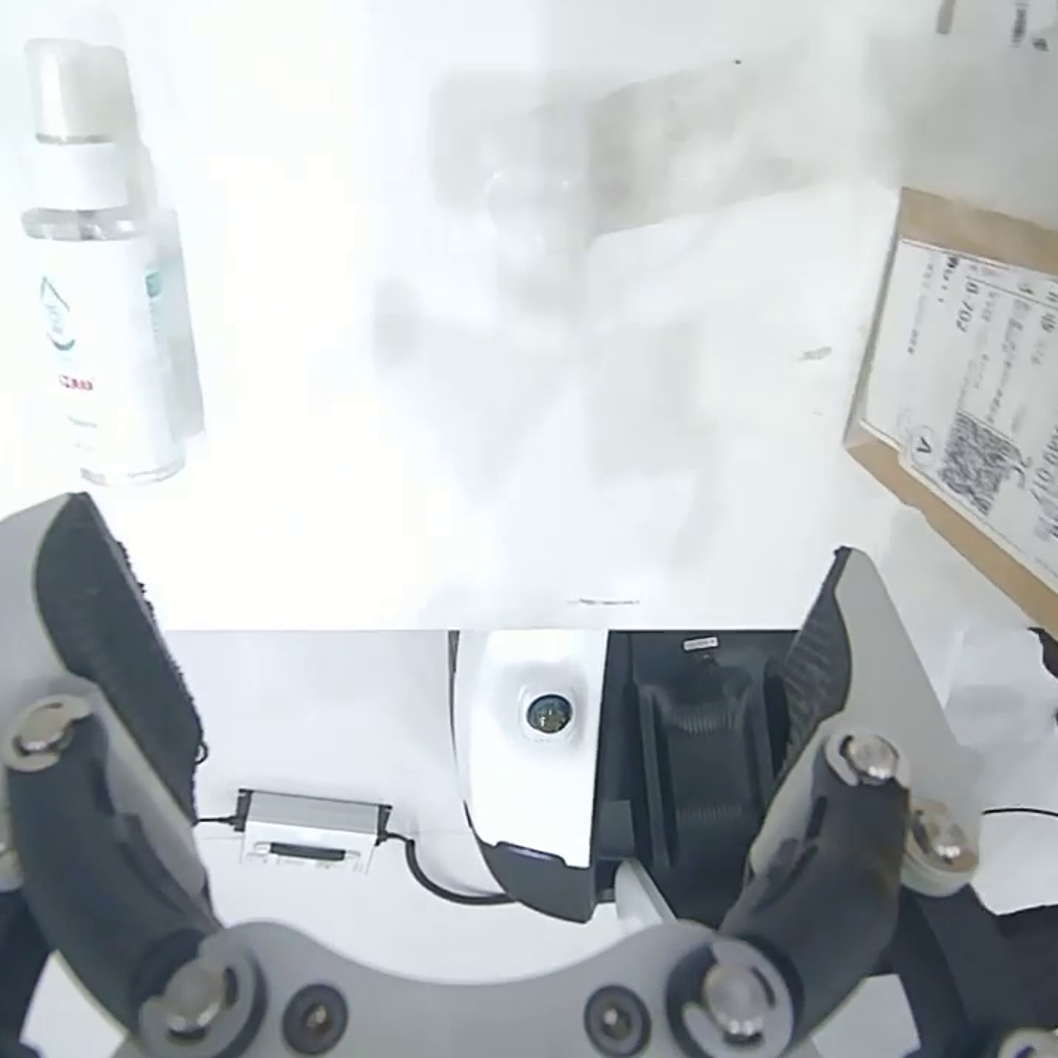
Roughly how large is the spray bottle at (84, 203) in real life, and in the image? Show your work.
Physical size ~ 14.3 cm
Edge pixels: (52, 38), (139, 483)
Size in pixels = sqrt((139 - 52)**2 + (483 - 38)**2) = 453 px
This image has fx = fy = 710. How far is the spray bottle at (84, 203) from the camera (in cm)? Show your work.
Depth = focal length * physical size / size in pixels = 710 * 14.3 / 453 = 22.4 cm
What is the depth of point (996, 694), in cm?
134.2
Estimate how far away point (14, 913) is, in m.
0.078
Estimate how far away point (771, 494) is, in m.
0.329
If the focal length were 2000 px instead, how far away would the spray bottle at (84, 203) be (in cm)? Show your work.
Depth = focal length * physical size / size in pixels = 2000 * 14.3 / 453 = 63.1 cm
